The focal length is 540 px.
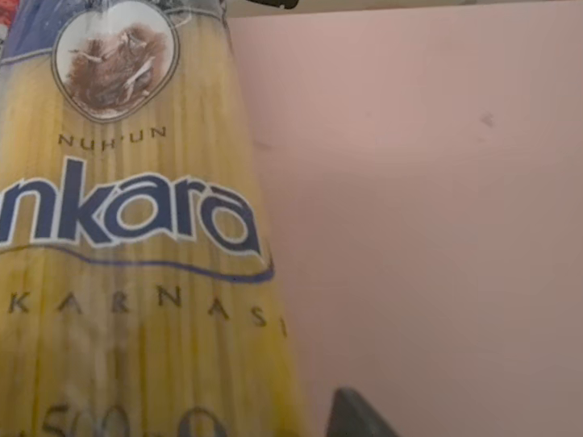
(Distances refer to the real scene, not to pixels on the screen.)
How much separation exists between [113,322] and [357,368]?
0.060 meters

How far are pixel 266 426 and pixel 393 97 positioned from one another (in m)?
0.126

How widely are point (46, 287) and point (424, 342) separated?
89 millimetres

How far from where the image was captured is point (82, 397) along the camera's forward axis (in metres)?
0.096

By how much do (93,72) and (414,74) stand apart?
0.117m

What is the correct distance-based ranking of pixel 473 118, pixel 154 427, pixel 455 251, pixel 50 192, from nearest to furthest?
pixel 154 427
pixel 50 192
pixel 455 251
pixel 473 118

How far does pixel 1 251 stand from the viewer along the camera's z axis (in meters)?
0.108

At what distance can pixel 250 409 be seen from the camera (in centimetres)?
10.4

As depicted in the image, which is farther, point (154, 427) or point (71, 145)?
point (71, 145)

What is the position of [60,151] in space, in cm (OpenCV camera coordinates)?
(-5.7, -1.5, 12.6)

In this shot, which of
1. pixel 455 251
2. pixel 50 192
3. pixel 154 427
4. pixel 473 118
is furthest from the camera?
pixel 473 118

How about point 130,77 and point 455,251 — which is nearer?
point 130,77

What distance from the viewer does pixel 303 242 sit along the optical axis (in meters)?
0.160

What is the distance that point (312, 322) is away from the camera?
14.6 centimetres

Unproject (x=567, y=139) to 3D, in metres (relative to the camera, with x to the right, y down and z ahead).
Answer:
(0.079, -0.025, 0.194)

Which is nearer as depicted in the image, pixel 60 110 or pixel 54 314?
pixel 54 314

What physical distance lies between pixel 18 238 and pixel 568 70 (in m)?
0.192

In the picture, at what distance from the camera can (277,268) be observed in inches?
6.06

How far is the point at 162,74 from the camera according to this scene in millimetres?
148

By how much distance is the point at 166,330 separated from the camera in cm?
10.7

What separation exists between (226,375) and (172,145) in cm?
5.4

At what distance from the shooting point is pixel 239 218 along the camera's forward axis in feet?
0.415

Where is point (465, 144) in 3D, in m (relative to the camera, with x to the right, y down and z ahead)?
(0.050, -0.023, 0.189)
